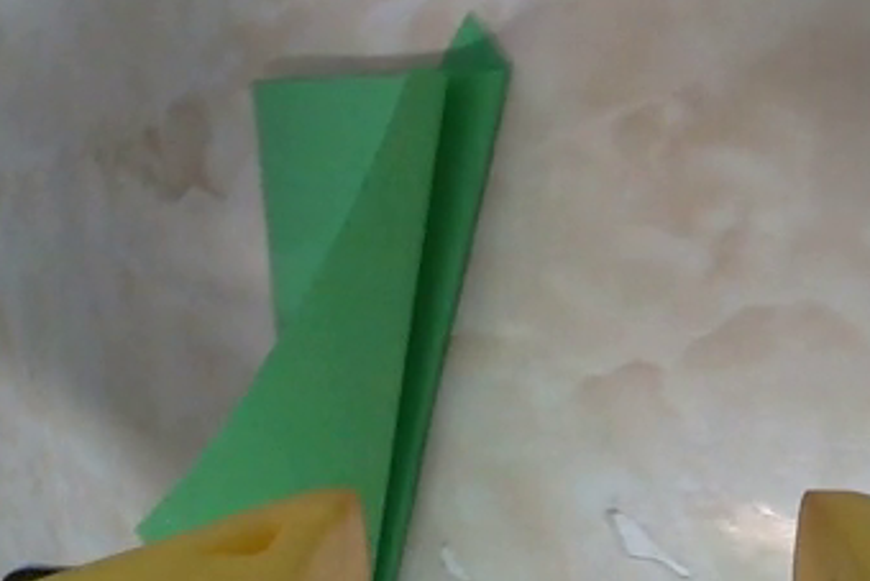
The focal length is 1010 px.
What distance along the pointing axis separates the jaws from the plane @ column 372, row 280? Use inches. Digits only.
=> 3.3
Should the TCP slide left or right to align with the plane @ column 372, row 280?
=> left
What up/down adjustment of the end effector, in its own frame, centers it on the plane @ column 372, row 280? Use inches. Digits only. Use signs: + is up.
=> -1.0
